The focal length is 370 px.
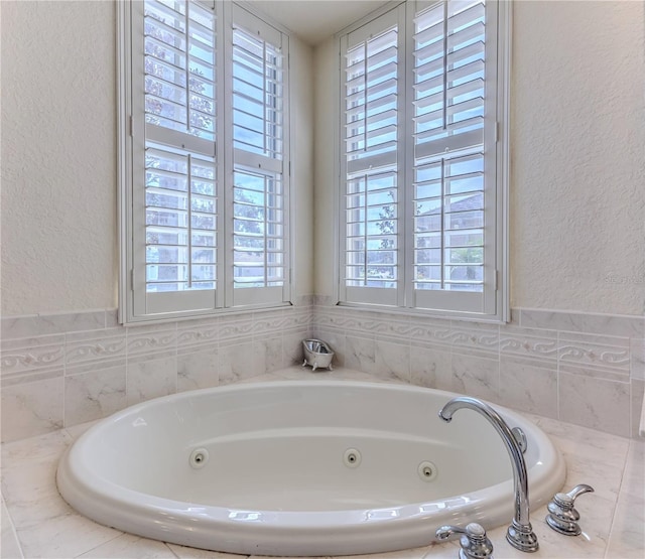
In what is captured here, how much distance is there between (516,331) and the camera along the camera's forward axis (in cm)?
162

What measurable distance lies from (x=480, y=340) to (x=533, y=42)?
1.31 meters

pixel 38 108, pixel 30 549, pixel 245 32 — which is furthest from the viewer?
pixel 245 32

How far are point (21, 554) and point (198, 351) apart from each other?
1.13 meters

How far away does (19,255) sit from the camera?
4.36ft

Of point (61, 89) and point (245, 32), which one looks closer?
point (61, 89)

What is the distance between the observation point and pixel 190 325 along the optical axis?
6.03ft

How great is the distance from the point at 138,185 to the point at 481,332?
1697mm

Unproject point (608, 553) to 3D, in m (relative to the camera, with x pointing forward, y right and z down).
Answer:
(0.76, 0.59, 0.56)

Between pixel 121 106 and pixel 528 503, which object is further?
pixel 121 106

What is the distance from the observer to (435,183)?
6.07 ft

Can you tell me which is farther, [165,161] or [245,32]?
[245,32]

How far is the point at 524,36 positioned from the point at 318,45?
1.33m

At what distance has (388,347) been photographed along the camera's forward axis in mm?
2074

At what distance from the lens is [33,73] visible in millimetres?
1355

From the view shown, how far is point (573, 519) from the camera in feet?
2.74

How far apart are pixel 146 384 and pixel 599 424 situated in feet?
6.19

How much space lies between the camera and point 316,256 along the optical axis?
97.6 inches

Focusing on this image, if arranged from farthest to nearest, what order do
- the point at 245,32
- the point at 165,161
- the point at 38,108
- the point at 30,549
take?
the point at 245,32
the point at 165,161
the point at 38,108
the point at 30,549

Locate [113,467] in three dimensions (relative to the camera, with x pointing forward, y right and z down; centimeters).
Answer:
(126, -72, 65)

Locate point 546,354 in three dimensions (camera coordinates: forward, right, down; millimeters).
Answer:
(1536, 938, 312)

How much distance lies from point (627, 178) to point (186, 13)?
2.05 metres

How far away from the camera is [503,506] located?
0.88m
